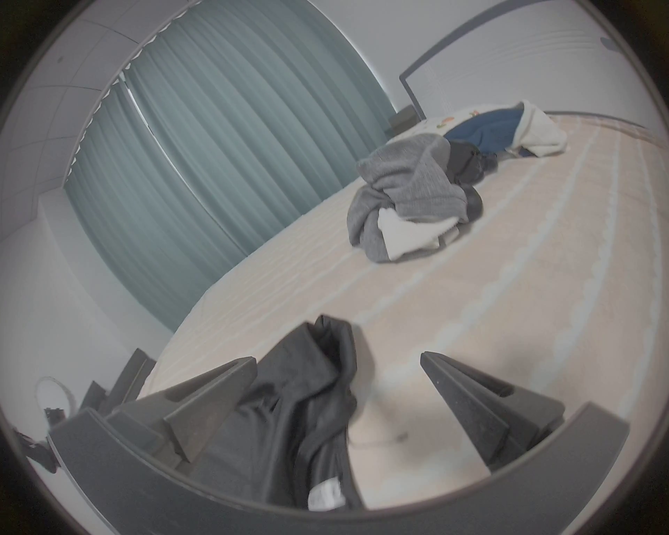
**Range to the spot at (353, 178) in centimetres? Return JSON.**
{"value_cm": 132.5}

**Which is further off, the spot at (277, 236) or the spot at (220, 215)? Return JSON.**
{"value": "spot at (220, 215)"}

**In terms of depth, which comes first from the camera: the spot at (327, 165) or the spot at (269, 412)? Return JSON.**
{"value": "spot at (269, 412)"}

